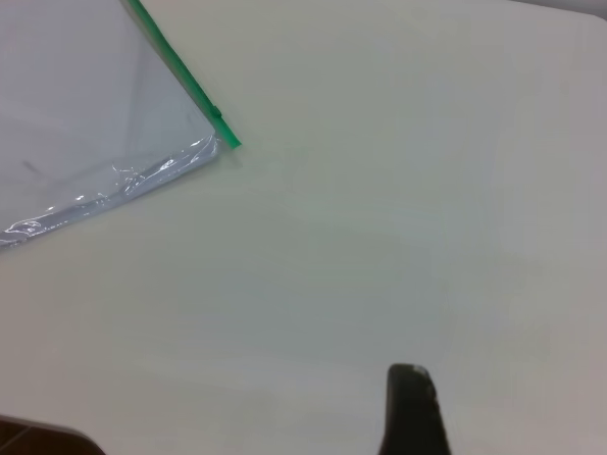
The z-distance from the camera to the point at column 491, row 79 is sixty-five centimetres.
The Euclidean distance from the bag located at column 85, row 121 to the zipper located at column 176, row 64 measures eleven centimetres.
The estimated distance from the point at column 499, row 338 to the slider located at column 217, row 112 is thirty-three centimetres.
